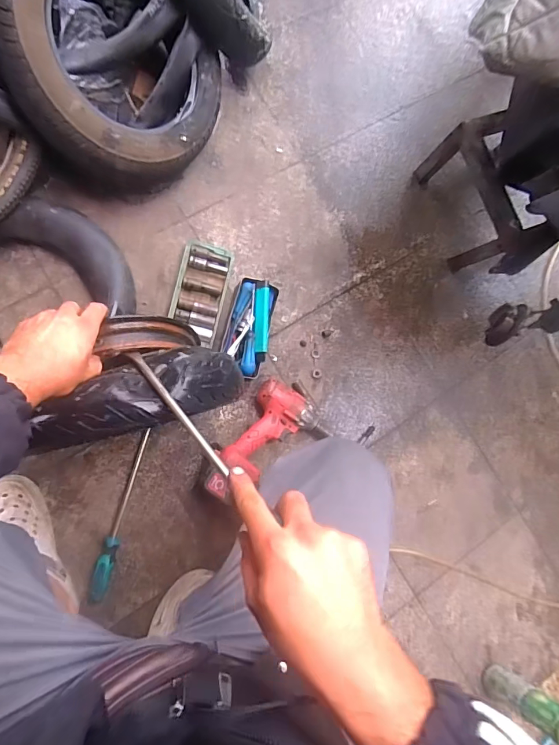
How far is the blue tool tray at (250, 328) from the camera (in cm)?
85.9
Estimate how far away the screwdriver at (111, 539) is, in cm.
79.2
